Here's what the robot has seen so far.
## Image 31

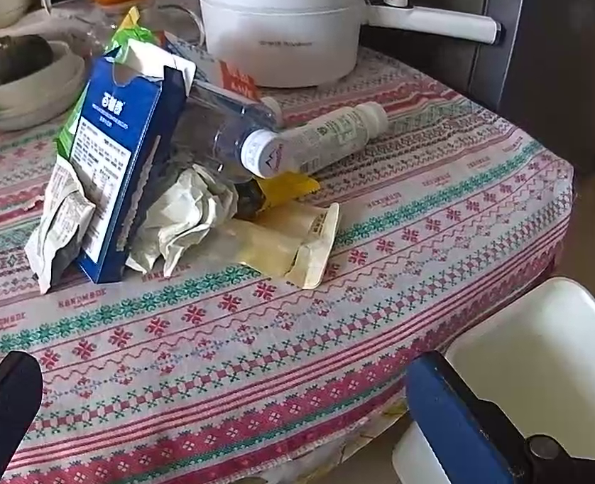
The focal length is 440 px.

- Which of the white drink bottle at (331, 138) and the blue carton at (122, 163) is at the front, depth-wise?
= blue carton
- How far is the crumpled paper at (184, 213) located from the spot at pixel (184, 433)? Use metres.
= 0.152
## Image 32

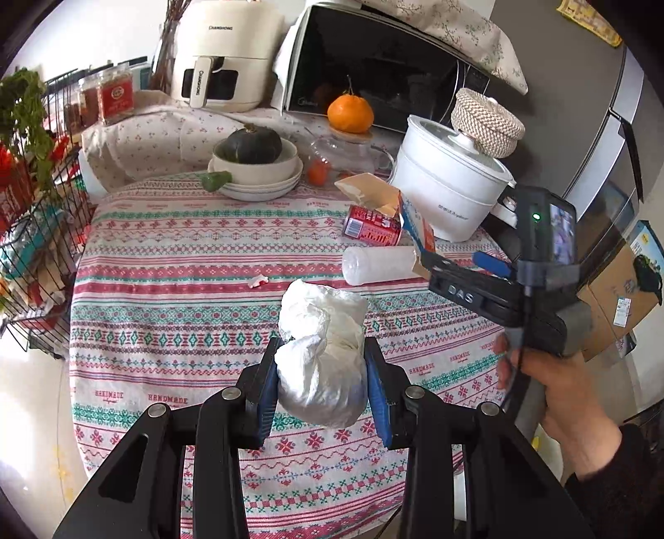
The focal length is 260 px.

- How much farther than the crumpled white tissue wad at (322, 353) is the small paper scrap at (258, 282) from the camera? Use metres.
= 0.201
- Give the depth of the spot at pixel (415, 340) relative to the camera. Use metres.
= 0.301
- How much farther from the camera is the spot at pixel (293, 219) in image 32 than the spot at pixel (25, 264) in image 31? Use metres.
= 0.069
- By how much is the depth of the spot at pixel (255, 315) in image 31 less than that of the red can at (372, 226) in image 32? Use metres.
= 0.051
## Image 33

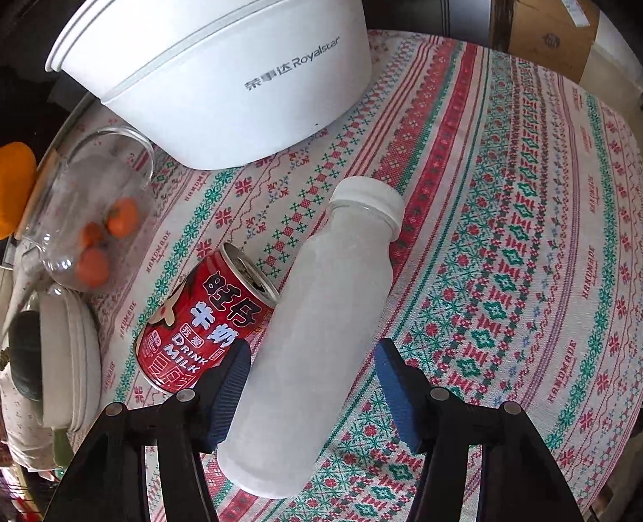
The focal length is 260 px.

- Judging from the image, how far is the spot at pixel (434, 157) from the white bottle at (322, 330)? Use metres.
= 0.134
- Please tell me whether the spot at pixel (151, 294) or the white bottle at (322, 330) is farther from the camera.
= spot at pixel (151, 294)
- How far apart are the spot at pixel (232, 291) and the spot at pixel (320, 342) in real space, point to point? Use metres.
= 0.044
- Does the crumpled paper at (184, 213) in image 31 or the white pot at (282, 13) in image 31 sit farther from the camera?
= white pot
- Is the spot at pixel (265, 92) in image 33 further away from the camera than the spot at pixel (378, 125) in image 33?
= no
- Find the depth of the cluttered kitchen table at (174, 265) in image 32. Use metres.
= 0.282
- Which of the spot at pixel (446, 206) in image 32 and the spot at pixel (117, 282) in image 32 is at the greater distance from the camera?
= spot at pixel (446, 206) in image 32
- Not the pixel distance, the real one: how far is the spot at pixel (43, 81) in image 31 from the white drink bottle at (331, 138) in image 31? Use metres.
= 0.354
